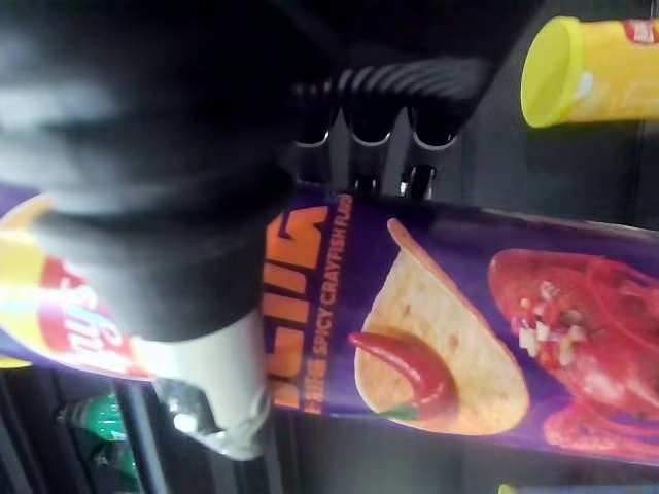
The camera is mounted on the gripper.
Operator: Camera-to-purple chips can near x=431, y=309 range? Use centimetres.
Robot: 8.6 cm.
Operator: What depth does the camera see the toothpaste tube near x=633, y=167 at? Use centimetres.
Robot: No toothpaste tube in view.
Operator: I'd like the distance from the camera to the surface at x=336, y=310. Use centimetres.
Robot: 8.6 cm.
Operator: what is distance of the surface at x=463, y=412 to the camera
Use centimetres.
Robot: 8.8 cm.
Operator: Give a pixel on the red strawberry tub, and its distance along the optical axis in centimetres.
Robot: No red strawberry tub in this image.
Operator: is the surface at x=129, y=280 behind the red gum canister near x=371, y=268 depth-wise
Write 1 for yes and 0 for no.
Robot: Not in frame.
